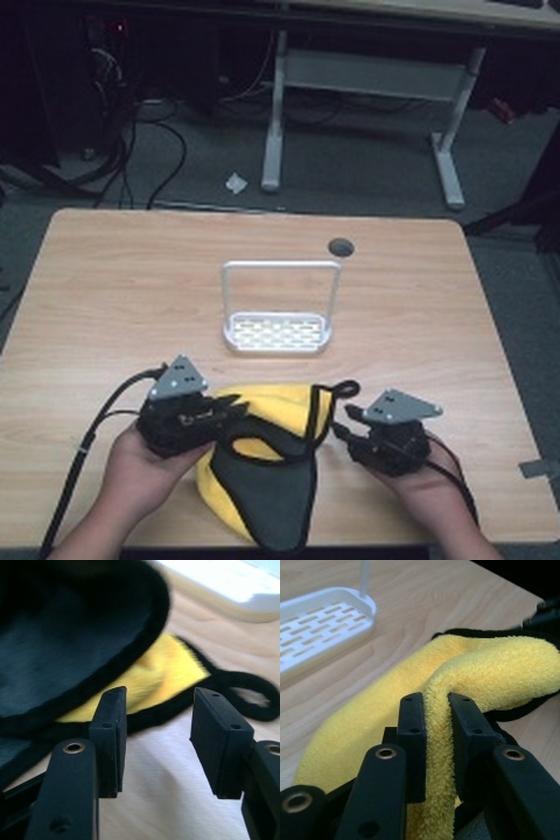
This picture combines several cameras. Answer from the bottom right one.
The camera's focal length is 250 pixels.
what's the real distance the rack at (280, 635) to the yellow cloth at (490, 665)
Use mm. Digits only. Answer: 200
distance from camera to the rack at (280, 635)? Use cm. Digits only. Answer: 22.9
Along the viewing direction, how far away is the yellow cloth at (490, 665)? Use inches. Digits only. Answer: 4.7
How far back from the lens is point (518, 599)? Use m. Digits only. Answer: 0.422
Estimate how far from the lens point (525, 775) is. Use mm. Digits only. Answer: 62
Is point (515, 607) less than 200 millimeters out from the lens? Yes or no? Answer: No.
